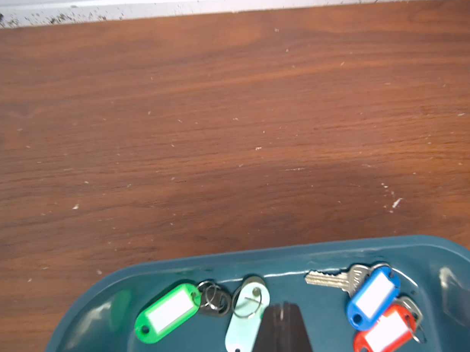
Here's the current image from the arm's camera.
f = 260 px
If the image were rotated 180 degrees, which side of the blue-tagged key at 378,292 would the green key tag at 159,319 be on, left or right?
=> Right
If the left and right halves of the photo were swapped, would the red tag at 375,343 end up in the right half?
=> No
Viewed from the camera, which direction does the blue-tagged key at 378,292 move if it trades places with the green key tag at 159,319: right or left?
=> Left
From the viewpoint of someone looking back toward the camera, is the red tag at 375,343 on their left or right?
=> Left
